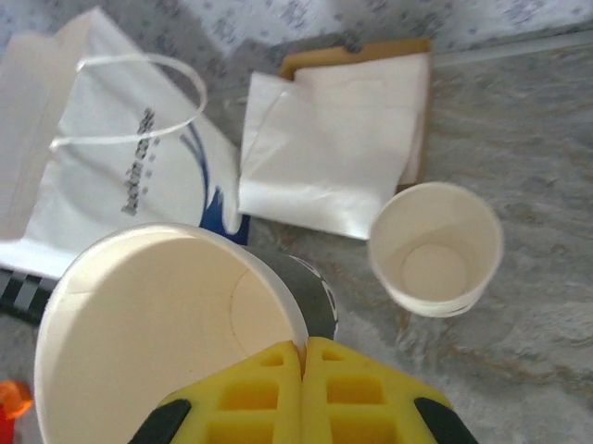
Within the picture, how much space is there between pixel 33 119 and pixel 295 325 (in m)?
0.29

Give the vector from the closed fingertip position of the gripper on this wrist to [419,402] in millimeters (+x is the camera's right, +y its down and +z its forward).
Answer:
(20, -4, -32)

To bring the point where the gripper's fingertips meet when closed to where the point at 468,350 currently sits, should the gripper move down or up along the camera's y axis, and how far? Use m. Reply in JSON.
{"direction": "down", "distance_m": 0.098}

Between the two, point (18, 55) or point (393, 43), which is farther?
point (393, 43)

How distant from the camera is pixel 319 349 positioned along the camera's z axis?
8.4cm

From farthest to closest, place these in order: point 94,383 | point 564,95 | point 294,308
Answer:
point 564,95, point 94,383, point 294,308

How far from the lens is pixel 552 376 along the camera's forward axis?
0.34 m

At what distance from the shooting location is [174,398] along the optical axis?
65 mm

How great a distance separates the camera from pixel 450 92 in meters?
0.49

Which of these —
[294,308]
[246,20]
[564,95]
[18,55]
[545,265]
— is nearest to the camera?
[294,308]

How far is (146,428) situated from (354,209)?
377mm

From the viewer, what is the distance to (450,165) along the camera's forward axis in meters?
0.45

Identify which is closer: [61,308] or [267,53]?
[61,308]

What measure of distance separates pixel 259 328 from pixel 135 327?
53 millimetres

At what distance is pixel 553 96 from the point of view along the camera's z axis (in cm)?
43.5

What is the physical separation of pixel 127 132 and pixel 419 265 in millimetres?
297

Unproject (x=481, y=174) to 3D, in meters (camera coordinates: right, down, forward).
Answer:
(0.221, -0.058, 0.433)

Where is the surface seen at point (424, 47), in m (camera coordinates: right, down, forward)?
(0.167, -0.231, 0.473)

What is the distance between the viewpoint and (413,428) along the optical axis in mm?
55

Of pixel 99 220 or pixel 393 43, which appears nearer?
pixel 99 220

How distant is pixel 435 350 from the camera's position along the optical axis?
1.264 ft

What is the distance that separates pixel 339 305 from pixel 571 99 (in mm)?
370

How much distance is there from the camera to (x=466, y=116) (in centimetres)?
46.6

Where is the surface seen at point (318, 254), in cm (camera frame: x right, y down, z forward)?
(2.7, 4.2, 47.3)

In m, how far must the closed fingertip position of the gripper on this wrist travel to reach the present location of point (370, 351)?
0.34

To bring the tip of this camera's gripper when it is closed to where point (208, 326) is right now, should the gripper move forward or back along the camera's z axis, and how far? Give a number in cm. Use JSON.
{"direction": "forward", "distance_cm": 6.6}

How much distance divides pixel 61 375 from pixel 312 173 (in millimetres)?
367
